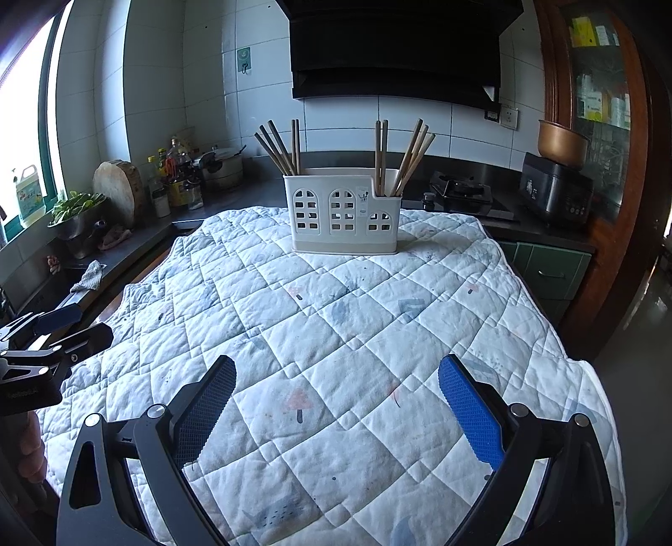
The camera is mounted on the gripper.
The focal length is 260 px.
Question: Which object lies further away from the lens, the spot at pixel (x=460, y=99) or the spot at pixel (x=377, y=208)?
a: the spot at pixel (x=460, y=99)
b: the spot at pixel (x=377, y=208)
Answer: a

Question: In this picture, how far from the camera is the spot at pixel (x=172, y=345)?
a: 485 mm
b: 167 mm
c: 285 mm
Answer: c

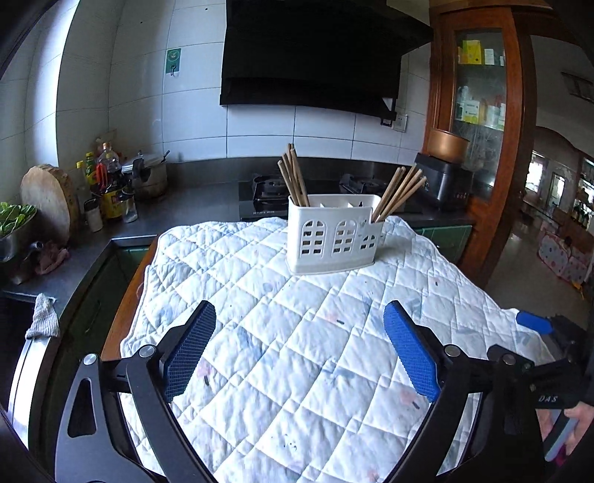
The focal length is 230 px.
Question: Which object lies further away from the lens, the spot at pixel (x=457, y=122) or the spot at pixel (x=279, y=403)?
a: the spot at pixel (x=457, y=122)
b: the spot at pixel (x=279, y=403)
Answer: a

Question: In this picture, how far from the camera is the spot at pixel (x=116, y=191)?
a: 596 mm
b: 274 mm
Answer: a

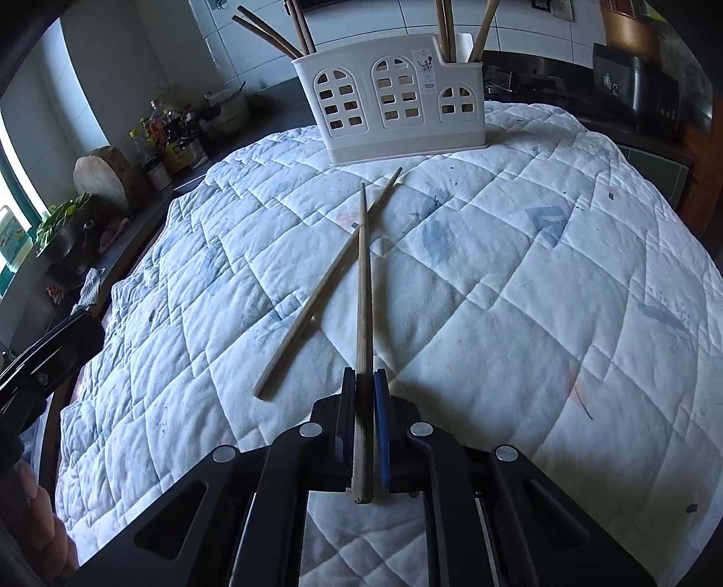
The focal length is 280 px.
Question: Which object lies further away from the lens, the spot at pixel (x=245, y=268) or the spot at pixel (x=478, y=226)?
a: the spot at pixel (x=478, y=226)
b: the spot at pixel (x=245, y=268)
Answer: b

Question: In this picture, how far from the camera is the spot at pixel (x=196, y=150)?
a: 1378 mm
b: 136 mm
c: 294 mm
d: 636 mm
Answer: d

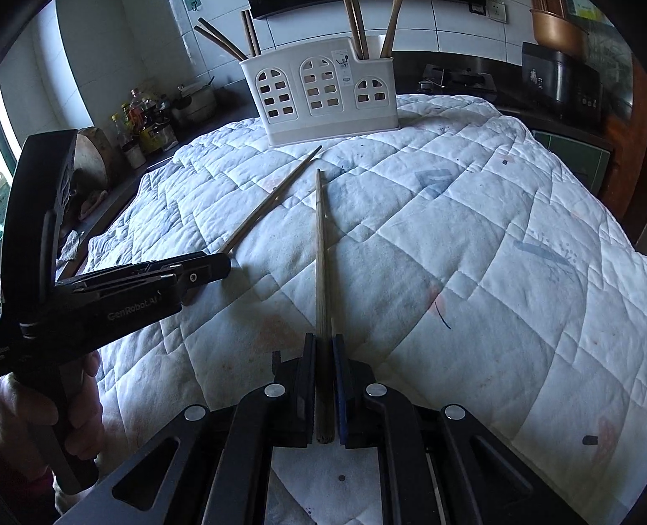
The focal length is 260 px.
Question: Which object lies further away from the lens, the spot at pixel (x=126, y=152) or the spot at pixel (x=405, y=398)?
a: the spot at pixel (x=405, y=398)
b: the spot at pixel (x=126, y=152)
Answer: b

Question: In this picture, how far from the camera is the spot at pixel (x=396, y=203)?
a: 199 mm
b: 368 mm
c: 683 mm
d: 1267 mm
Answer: a

